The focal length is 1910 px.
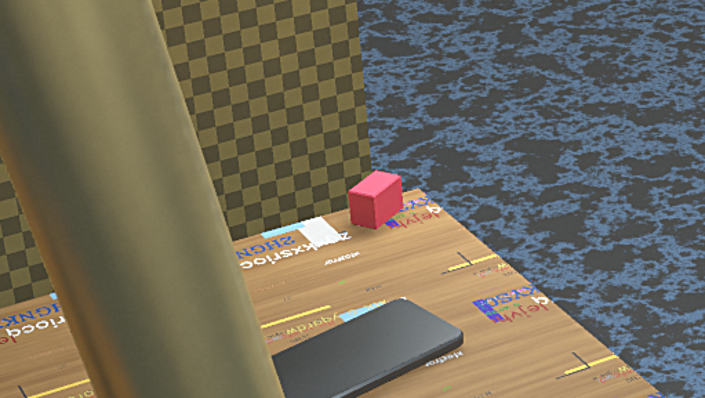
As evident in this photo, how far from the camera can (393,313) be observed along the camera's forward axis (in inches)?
48.72

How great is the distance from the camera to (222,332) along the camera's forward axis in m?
0.602

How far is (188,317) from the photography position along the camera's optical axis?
0.593 m

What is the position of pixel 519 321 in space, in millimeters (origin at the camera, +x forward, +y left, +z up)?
(1230, -108, -79)

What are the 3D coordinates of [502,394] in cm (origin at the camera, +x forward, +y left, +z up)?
(115.5, -9.1, -11.8)

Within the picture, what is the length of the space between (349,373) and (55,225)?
2.018 ft

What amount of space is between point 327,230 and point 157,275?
785mm

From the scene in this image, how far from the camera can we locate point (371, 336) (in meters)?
1.214

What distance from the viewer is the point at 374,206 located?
4.430ft

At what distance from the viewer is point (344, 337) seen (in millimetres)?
1215

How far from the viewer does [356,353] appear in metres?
1.197

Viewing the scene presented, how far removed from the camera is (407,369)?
118.4 cm
